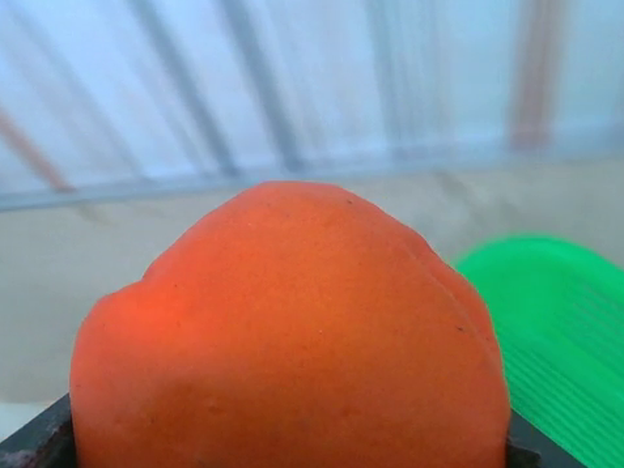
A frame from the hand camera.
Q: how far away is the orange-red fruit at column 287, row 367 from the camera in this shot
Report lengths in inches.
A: The distance between the lens and the orange-red fruit at column 287, row 367 is 2.5 inches.
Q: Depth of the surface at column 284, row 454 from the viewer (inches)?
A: In this image, the depth of the surface at column 284, row 454 is roughly 2.4 inches.
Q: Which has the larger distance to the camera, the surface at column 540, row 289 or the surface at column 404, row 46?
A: Looking at the surface at column 540, row 289 and the surface at column 404, row 46, the one further back is the surface at column 404, row 46.
